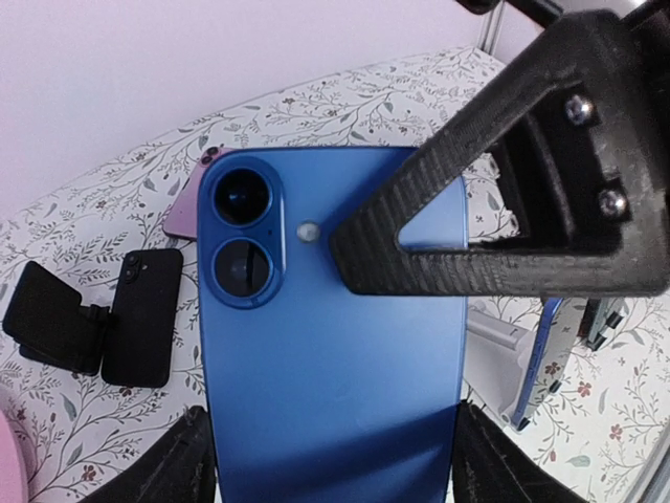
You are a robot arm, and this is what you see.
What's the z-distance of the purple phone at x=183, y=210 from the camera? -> 0.383 m
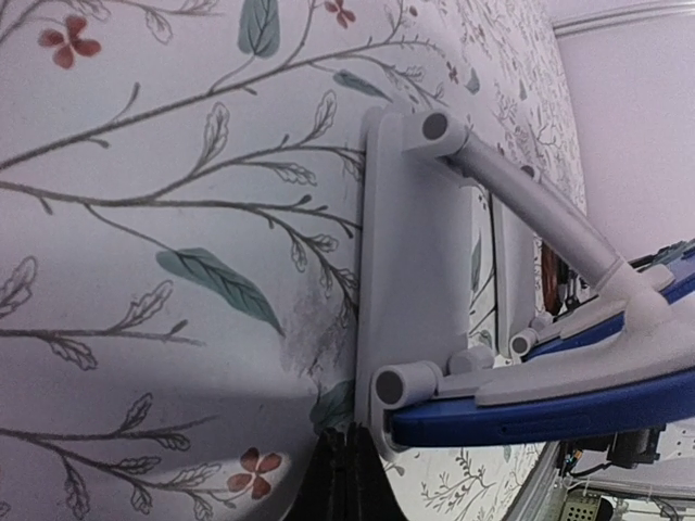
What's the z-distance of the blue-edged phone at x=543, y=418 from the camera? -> 0.063 m
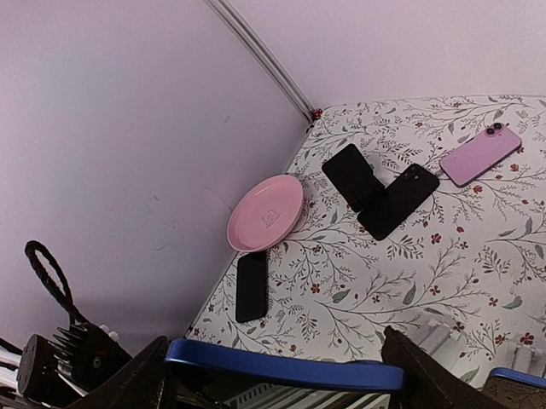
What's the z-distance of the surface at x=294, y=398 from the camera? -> 0.070 m
